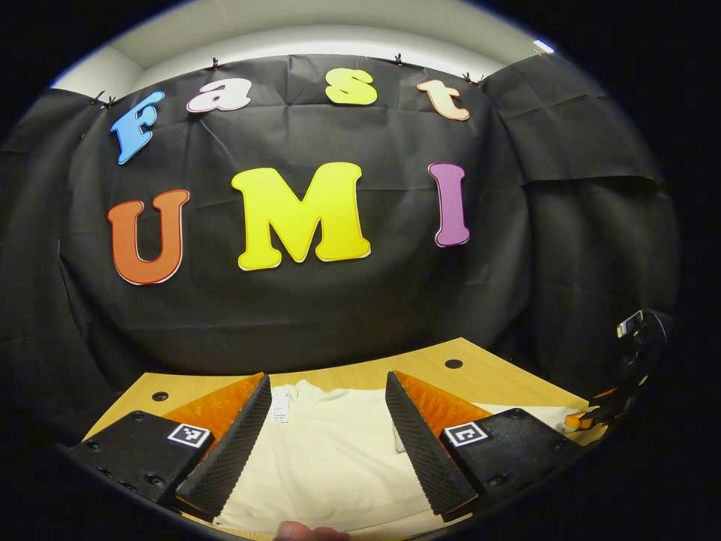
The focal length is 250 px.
Give the depth of the spot at (x=164, y=345) relative to the camera.
A: 0.260 metres
B: 0.136 metres
C: 0.496 metres
-> C
At what distance from the camera does the neck label @ (x=280, y=406) appear?
A: 0.423 metres
B: 0.697 metres
C: 0.256 metres
-> A
Is it the spot at (x=222, y=312) or the spot at (x=508, y=404) that's closer to the camera?
A: the spot at (x=508, y=404)
B: the spot at (x=222, y=312)
-> A
